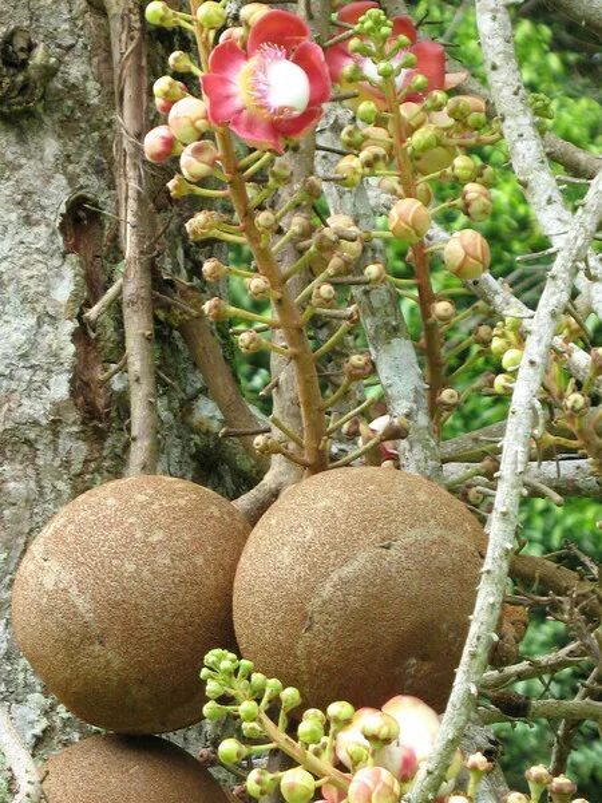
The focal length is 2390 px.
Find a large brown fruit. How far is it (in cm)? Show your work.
Pixel: (130, 600)
Opposite edges: (87, 720), (173, 479)
Size in pixels = √((173 − 87)² + (720 − 479)²) = 256 px
Physical size ≈ 18.5 cm
Depth = focal length × physical size ÷ size in pixels = 2390 × 18.5 ÷ 256 = 172.7 cm
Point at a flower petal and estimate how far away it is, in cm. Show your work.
Pixel: (313, 71)
Opposite edges: (305, 42), (323, 102)
Size in pixels = √((323 − 305)² + (102 − 42)²) = 63 px
Physical size ≈ 4.6 cm
Depth = focal length × physical size ÷ size in pixels = 2390 × 4.6 ÷ 63 = 174.5 cm
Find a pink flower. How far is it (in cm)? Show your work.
Pixel: (268, 82)
Opposite edges: (238, 135), (303, 22)
Size in pixels = √((303 − 238)² + (135 − 22)²) = 130 px
Physical size ≈ 9.5 cm
Depth = focal length × physical size ÷ size in pixels = 2390 × 9.5 ÷ 130 = 174.7 cm
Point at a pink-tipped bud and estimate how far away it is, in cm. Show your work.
Pixel: (467, 254)
Opposite edges: (463, 229), (471, 277)
Size in pixels = √((471 − 463)² + (277 − 229)²) = 49 px
Physical size ≈ 3.7 cm
Depth = focal length × physical size ÷ size in pixels = 2390 × 3.7 ÷ 49 = 180.5 cm
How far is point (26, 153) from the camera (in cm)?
215.3
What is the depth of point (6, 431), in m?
2.035
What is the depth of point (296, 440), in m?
1.779
